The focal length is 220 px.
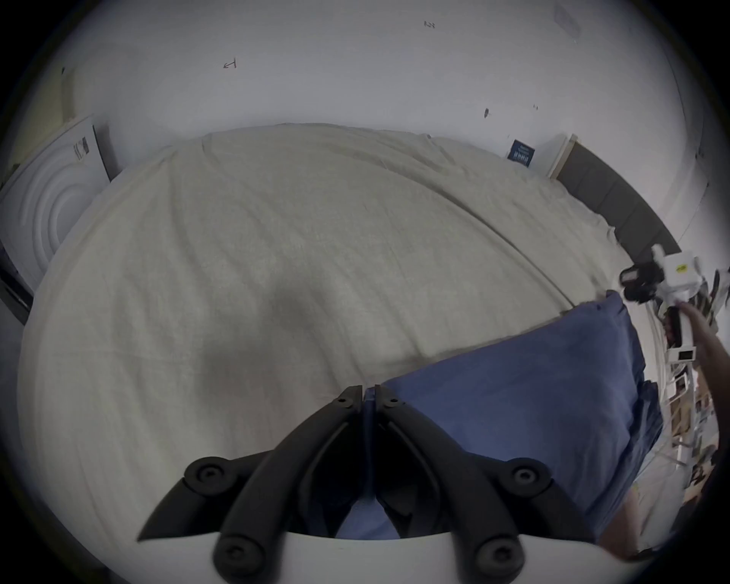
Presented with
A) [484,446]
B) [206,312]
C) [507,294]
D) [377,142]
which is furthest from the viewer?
[377,142]

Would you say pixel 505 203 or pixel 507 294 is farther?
pixel 505 203

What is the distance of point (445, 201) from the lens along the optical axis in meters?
0.298

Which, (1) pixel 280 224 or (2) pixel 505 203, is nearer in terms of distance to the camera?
(1) pixel 280 224

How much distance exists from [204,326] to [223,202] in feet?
0.603

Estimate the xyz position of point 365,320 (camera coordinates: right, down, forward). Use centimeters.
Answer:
(0.0, 2.2, 17.1)

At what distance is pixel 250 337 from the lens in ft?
0.484

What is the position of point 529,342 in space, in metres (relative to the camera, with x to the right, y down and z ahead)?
(0.165, 0.050, 0.175)

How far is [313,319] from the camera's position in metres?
0.164

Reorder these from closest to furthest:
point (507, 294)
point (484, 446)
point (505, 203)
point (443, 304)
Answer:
point (484, 446), point (443, 304), point (507, 294), point (505, 203)

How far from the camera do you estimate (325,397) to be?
0.439ft

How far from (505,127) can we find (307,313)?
3.724 feet

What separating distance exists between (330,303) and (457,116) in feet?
3.066

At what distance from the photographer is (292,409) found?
126 mm

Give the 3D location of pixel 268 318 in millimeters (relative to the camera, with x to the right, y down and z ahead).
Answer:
(-76, 20, 159)

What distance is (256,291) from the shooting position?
170 millimetres

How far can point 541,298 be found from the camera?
0.724ft

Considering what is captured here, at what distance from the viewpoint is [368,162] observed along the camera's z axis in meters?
0.344

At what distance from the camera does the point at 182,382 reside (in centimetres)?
11.6

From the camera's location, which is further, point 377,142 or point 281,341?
point 377,142

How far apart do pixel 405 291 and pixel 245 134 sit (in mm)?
622

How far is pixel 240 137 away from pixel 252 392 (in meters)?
0.617

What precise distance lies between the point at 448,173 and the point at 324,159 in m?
0.251
